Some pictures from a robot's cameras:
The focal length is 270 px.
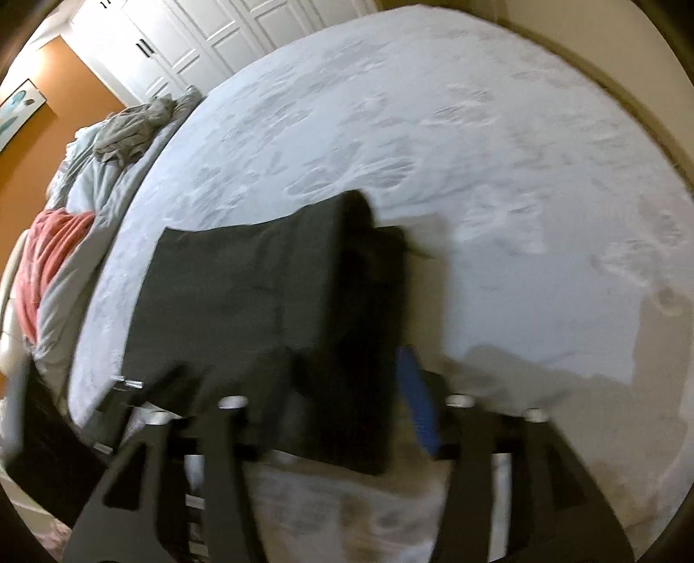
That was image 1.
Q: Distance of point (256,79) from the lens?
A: Its depth is about 716 millimetres.
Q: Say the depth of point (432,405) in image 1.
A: It's 74 millimetres away.
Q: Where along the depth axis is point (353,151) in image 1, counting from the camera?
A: Close to 275 millimetres.
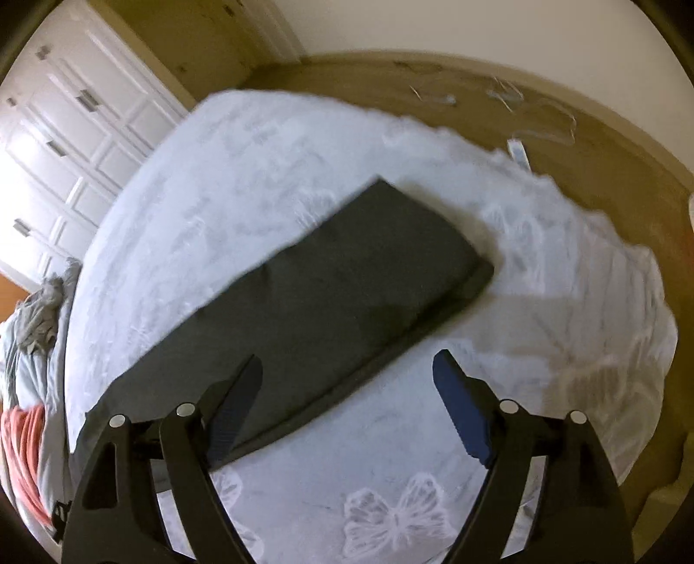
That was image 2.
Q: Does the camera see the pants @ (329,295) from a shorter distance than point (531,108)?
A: yes
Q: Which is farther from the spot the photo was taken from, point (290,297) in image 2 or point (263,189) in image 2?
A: Point (263,189) in image 2, I'd say.
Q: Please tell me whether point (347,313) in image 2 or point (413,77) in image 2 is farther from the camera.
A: Looks like point (413,77) in image 2.
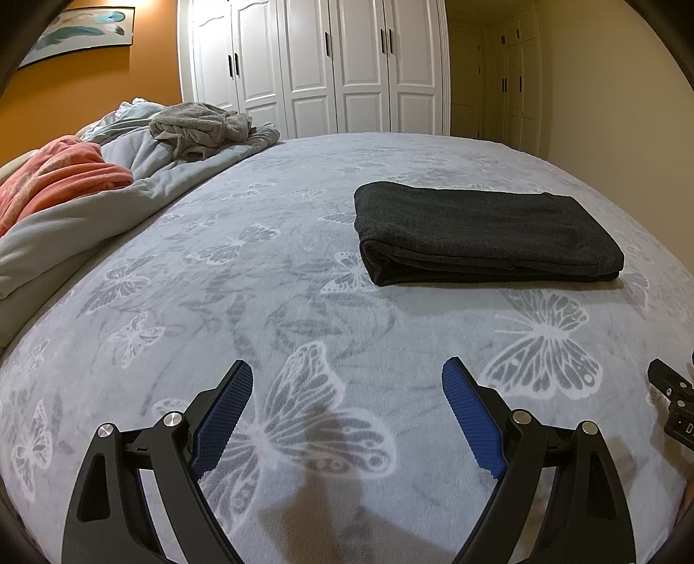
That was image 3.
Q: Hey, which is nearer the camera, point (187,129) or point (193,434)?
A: Point (193,434) is in front.
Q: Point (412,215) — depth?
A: Point (412,215) sits about 249 millimetres away.
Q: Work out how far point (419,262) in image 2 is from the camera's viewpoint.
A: Maybe 162 millimetres.
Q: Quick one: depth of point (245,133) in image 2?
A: Point (245,133) in image 2 sits about 410 millimetres away.
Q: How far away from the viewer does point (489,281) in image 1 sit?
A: Close to 161 millimetres.
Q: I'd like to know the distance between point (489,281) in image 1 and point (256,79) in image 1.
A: Close to 1007 millimetres.
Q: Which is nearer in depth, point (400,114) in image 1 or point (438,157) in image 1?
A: Point (438,157) in image 1 sits closer.
